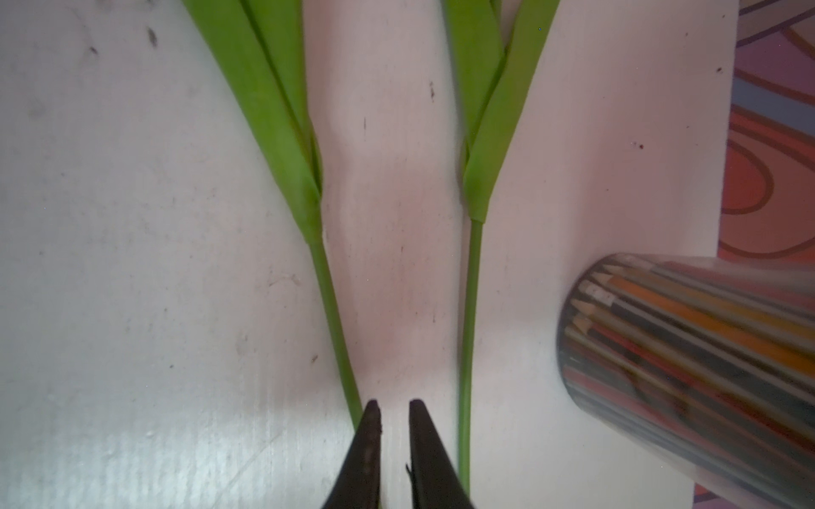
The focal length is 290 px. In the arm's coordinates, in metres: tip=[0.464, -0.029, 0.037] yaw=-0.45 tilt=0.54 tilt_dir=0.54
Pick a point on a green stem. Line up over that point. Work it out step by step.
Green stem: at (468, 333)
Going straight down, the gripper lands at: (377, 384)
Error right in the image ≈ 0.039 m
Error up in the image ≈ 0.018 m
Image right, in the arm's axes = (cos(yaw), sin(yaw)) = (cos(-0.45), sin(-0.45)) = (0.900, -0.435)
Image up, in the arm's axes = (-sin(yaw), cos(yaw)) = (0.435, 0.900)
Move = error right × image right + error up × image up = 0.039 × (0.900, -0.435) + 0.018 × (0.435, 0.900) = (0.043, -0.001) m
New position = tip + move = (0.464, -0.029) + (0.043, -0.001) = (0.507, -0.030) m
Length of the move = √(0.043² + (-0.001)²) = 0.043 m
Lined up to begin with (within 0.02 m)? 0.043 ≥ 0.02, so no
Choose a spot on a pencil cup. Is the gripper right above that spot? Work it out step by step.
Pencil cup: at (686, 338)
Going straight down, the gripper lands at: (377, 384)
Error right in the image ≈ 0.101 m
Error up in the image ≈ 0.023 m
Image right, in the arm's axes = (cos(yaw), sin(yaw)) = (cos(-0.45), sin(-0.45)) = (0.900, -0.435)
Image up, in the arm's axes = (-sin(yaw), cos(yaw)) = (0.435, 0.900)
Move = error right × image right + error up × image up = 0.101 × (0.900, -0.435) + 0.023 × (0.435, 0.900) = (0.101, -0.023) m
New position = tip + move = (0.464, -0.029) + (0.101, -0.023) = (0.565, -0.052) m
Length of the move = √(0.101² + (-0.023)²) = 0.104 m
Lined up (within 0.02 m)? 0.104 ≥ 0.02, so no
